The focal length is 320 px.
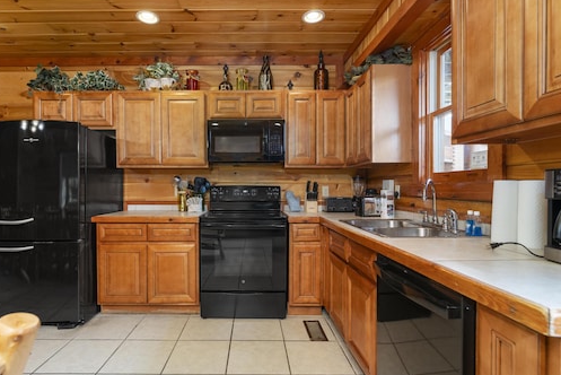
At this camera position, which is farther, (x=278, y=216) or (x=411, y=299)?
(x=278, y=216)

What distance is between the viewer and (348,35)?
3.07 meters

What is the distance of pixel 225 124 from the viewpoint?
2.98 meters

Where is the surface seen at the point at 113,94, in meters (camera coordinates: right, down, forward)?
(-1.59, -0.88, 2.95)

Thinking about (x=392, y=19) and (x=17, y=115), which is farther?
(x=17, y=115)

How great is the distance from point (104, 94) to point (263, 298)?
2.39m

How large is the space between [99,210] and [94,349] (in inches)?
46.5

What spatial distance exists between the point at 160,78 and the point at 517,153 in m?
2.81

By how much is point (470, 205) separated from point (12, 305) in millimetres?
3339

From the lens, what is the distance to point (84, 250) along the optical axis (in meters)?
2.47

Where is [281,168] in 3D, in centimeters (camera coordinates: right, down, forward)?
(0, -19, 340)

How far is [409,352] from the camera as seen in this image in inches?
48.8

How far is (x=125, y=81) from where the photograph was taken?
3.40 metres

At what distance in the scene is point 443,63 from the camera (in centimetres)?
235

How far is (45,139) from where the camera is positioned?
2.38 m

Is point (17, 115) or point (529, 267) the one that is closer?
point (529, 267)

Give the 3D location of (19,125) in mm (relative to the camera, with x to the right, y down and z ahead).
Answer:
(-2041, -479, 2365)

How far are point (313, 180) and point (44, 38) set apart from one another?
2.94 meters

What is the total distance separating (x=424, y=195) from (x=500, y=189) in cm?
70

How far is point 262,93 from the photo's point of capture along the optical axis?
310cm

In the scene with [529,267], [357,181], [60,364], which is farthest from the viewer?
[357,181]

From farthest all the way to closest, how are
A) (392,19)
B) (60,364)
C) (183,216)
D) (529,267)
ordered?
(183,216), (392,19), (60,364), (529,267)

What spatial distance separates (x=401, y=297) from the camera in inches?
51.3
